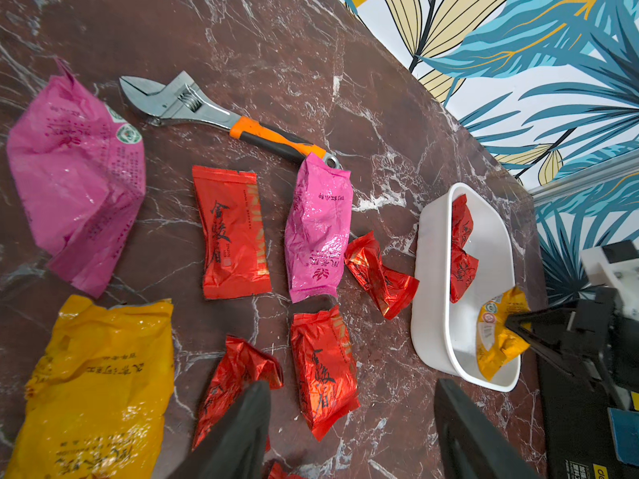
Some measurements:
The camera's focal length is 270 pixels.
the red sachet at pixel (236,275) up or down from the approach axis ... down
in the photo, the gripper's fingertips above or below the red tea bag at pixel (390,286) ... below
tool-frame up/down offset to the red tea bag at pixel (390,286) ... 9.2 cm down
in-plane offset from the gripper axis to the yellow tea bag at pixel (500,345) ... 17.7 cm right, 16.2 cm down
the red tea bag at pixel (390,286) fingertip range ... 20.9 cm
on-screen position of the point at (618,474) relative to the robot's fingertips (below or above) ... below
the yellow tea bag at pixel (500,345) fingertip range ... 29.3 cm
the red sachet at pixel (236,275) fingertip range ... 16.5 cm
